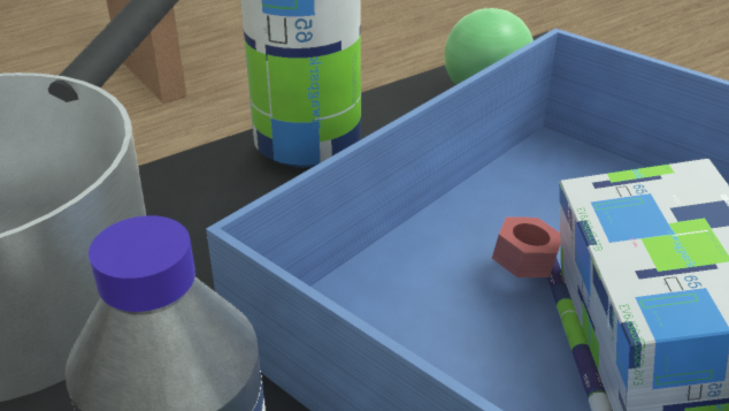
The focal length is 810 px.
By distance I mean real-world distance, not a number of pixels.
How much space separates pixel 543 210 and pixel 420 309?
0.121 metres

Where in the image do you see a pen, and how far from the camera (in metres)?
[581, 349], 0.400 metres

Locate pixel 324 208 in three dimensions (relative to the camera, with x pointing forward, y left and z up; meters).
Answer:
(0.430, 0.021, -0.002)

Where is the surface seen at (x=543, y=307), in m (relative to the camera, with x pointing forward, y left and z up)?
(0.436, -0.095, -0.055)

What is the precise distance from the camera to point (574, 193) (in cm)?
40.5

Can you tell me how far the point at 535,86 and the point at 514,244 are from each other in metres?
0.164

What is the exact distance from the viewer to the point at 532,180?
53.5 centimetres

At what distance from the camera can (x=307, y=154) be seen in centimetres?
54.0

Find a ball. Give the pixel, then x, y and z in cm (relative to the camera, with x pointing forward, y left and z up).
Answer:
(483, 42), at (58.6, -8.5, 11.7)

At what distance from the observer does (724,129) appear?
0.500m

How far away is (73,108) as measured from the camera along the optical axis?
1.521 ft

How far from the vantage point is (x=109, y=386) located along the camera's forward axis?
24.1cm

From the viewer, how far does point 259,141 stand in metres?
0.553

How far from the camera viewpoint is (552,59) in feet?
1.834

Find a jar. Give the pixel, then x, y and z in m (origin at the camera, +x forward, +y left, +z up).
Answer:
(302, 43), at (0.493, 0.038, 0.099)
